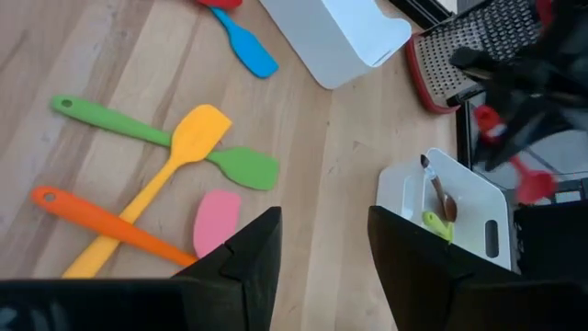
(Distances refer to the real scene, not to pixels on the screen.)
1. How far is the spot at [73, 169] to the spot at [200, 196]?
10.5 centimeters
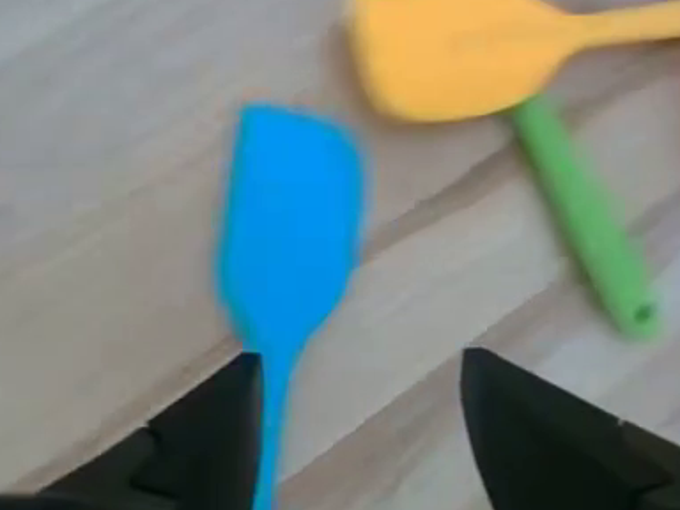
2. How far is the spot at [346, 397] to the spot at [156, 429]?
9.1 centimeters
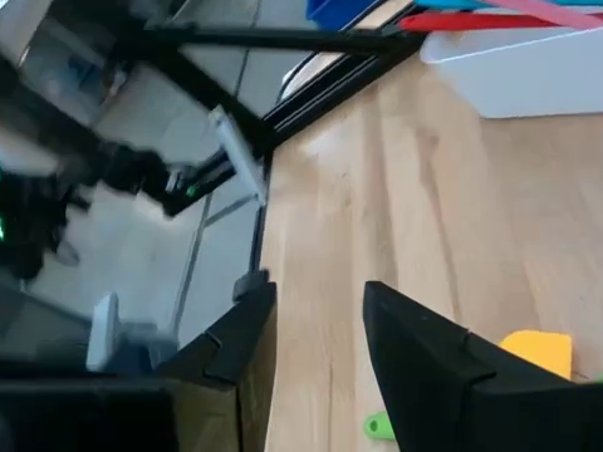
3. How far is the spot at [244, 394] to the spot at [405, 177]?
36.7 centimeters
